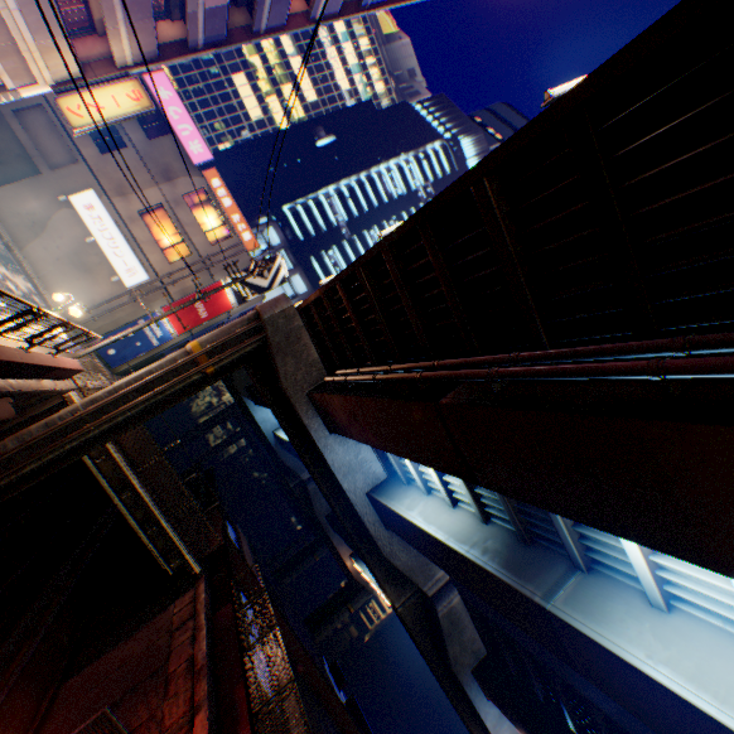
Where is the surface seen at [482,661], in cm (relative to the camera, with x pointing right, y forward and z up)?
(592, 2046, -1512)

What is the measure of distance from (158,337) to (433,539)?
23389 millimetres

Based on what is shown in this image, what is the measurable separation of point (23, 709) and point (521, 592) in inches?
677

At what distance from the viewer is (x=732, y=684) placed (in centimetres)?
617

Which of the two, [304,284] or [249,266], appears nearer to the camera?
[249,266]

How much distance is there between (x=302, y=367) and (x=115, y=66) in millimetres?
14726

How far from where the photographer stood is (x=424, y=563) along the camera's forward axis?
771 inches

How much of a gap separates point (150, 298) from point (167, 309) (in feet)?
4.01

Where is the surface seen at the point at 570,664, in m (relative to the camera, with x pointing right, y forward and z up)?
(4.82, 9.40, -7.03)

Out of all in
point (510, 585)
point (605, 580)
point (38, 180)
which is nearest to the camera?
point (605, 580)

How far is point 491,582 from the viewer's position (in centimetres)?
1099

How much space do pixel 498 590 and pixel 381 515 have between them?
833 centimetres

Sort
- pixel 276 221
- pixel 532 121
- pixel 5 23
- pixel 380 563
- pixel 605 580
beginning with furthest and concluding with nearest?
pixel 276 221 > pixel 380 563 > pixel 5 23 > pixel 605 580 > pixel 532 121

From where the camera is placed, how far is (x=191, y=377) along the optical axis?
54.3 ft

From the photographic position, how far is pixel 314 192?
60085 millimetres

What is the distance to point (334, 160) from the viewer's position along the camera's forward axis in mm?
61460

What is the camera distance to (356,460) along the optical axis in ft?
60.5

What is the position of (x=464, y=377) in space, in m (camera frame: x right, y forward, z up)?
(1.86, 7.64, -0.20)

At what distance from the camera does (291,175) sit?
58865 mm

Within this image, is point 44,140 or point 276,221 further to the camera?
point 276,221

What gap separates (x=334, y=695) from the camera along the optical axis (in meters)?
25.3

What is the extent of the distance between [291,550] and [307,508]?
3837cm

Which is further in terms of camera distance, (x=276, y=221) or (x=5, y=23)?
(x=276, y=221)
